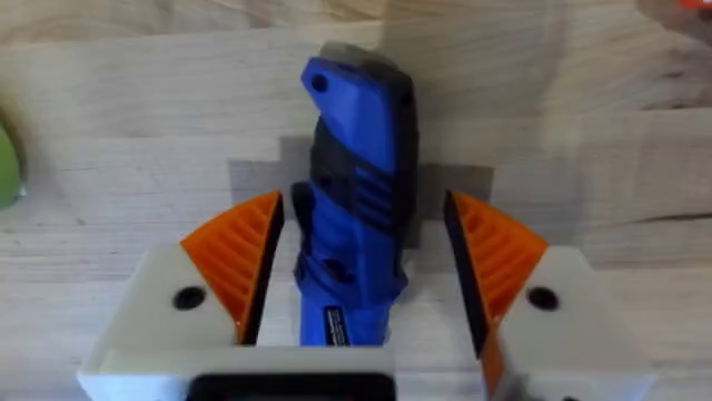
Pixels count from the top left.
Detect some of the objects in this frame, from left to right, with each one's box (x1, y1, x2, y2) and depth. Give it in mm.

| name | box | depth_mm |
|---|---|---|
| green round object | [0, 126, 21, 208] | 201 |
| blue cordless screwdriver | [291, 57, 419, 346] | 171 |

